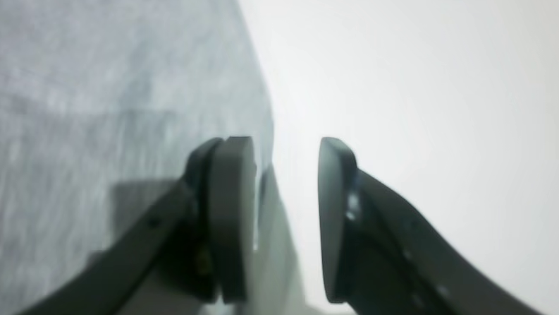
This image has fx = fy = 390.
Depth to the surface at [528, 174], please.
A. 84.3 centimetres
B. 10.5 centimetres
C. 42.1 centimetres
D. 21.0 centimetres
D

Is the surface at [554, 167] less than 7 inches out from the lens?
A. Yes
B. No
B

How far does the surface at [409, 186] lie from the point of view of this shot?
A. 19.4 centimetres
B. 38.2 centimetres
A

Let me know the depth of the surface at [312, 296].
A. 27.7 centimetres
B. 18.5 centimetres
B

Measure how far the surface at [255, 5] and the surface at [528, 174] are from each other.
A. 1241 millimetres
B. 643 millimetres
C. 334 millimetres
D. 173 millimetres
D

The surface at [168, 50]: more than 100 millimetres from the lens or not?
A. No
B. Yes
B

